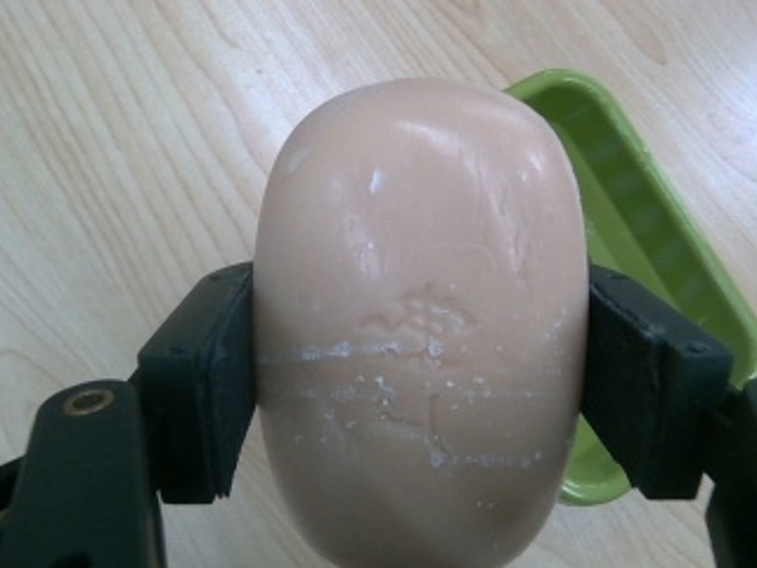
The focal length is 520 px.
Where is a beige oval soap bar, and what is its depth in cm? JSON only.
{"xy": [422, 278], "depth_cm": 7.9}
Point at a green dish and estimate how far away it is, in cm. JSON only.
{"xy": [646, 240], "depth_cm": 18.2}
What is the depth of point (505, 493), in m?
0.08
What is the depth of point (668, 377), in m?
0.07
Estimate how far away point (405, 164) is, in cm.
7.9
